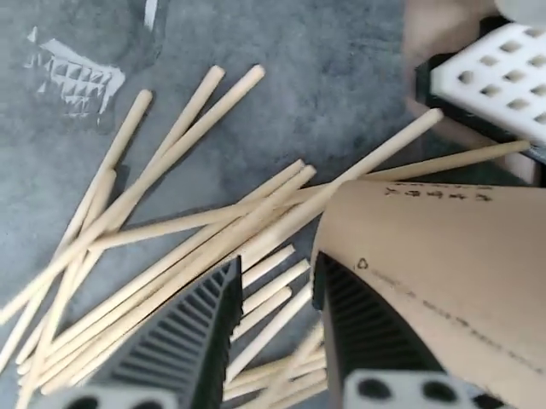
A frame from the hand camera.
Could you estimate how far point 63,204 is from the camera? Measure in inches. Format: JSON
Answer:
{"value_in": 7.5}
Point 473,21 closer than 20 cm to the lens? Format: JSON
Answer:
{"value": true}
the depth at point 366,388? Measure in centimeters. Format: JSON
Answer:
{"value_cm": 7.3}
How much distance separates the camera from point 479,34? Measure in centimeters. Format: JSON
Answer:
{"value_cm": 15.1}
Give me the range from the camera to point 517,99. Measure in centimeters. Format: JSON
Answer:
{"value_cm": 14.5}
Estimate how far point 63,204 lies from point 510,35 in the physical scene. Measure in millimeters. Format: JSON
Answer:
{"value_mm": 207}
